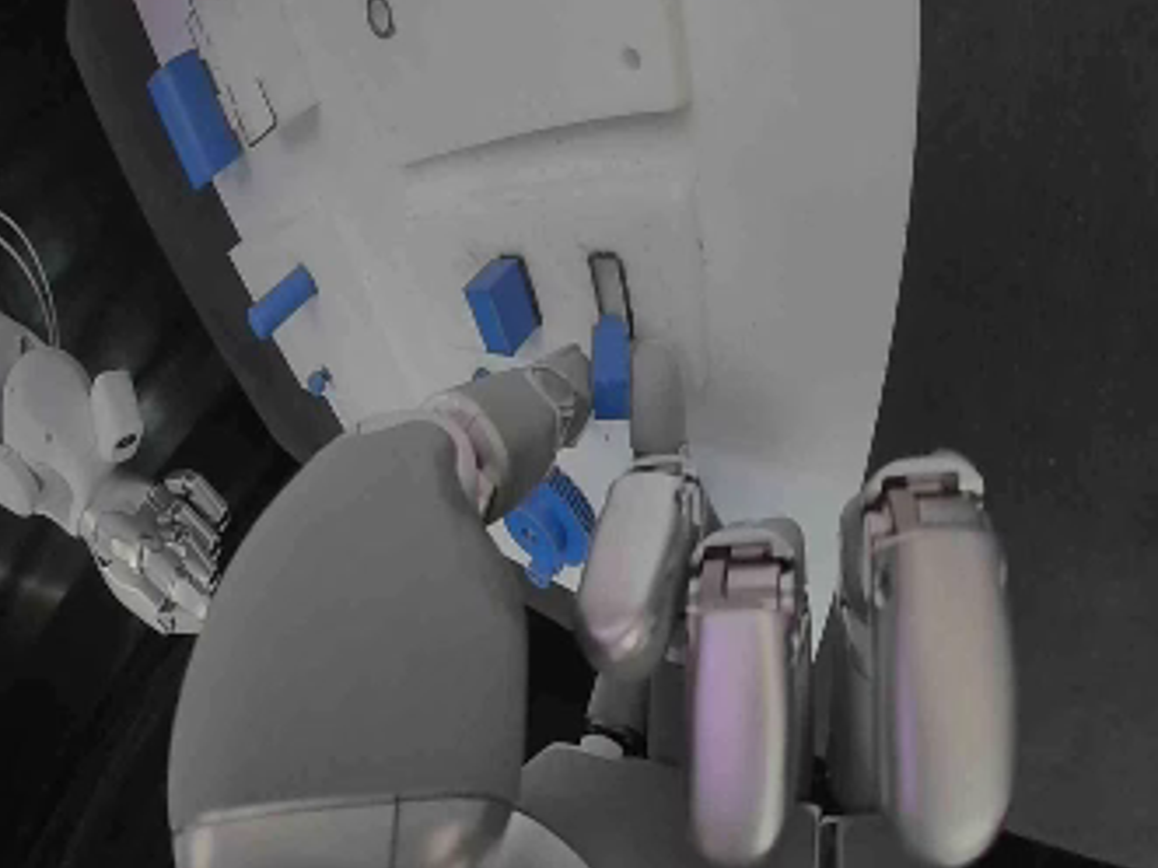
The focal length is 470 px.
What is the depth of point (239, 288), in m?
0.343
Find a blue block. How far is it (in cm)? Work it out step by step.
Location: (505, 302)
Edges: (473, 318), (533, 296)
Span in pixels = √((533 - 473)² + (318 - 296)²) = 64 px
Real span ≈ 2.0 cm
Distance = focal length × real span / span in pixels = 470 × 2.0 / 64 = 14.7 cm
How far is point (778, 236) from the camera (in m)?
0.105
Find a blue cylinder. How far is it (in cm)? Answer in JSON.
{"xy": [295, 285], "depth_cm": 21.6}
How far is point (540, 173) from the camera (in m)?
0.131
